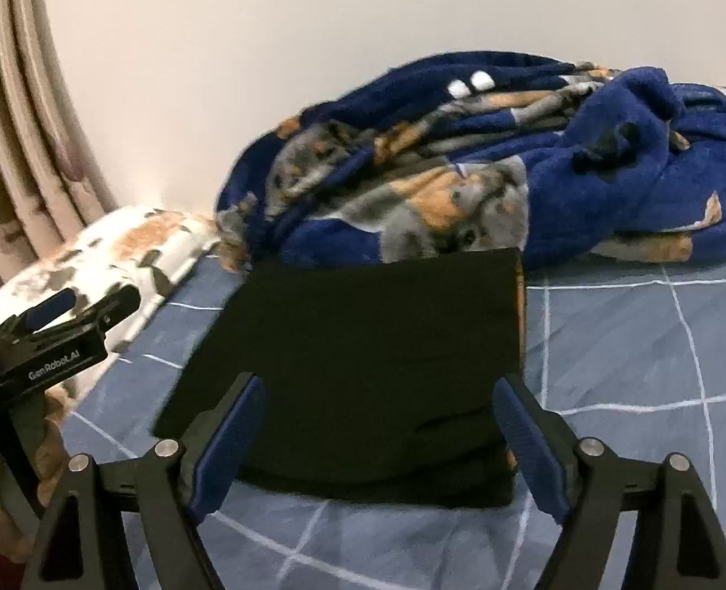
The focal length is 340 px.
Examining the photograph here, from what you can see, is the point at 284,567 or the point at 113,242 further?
the point at 113,242

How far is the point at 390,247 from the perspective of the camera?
1.013 feet

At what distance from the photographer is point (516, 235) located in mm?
261

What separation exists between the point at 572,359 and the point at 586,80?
28.7cm

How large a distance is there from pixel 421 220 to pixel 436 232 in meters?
0.016

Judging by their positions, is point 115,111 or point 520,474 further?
point 115,111

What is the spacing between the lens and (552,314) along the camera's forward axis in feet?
0.807

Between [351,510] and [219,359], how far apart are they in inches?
7.17

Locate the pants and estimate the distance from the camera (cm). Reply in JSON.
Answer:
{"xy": [390, 352], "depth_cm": 24.9}

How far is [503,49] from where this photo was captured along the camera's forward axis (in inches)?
12.24

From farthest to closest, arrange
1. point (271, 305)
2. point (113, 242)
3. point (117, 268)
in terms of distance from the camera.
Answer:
point (113, 242) → point (117, 268) → point (271, 305)

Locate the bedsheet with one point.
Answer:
(687, 352)

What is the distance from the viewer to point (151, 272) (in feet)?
1.676

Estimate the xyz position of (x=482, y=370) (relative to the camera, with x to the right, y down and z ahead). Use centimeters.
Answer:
(7.5, 4.8, 20.4)

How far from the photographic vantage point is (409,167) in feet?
1.025

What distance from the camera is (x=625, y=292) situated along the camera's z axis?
22.8 centimetres

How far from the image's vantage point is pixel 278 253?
1.239ft

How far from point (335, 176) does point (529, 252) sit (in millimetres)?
190

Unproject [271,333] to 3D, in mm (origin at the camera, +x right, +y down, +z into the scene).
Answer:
(-83, 36, 303)
